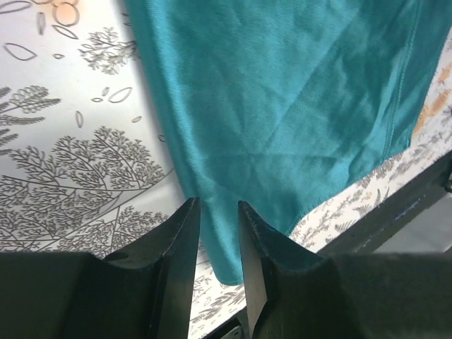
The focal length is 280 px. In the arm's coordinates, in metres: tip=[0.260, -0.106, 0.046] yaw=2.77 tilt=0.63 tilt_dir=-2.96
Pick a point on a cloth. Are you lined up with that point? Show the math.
Cloth: at (284, 98)
Spot straight below the gripper: (196, 183)
Gap right in the picture ~ 0.067 m
Gap up in the picture ~ 0.041 m
Picture right, in the arm's axes = (cos(yaw), sin(yaw)) = (cos(2.77), sin(2.77)) = (-0.932, 0.363)
Picture up, in the arm's axes = (-sin(yaw), cos(yaw)) = (-0.363, -0.932)
Move = gap right * picture right + gap up * picture up = 0.067 * (-0.932, 0.363) + 0.041 * (-0.363, -0.932) = (-0.077, -0.014) m
Goal = tip + move = (0.260, -0.106) + (-0.077, -0.014) = (0.183, -0.120) m
Length of the move = sqrt((-0.077)**2 + (-0.014)**2) = 0.078 m
Lined up (within 0.02 m)? 0.078 >= 0.02, so no
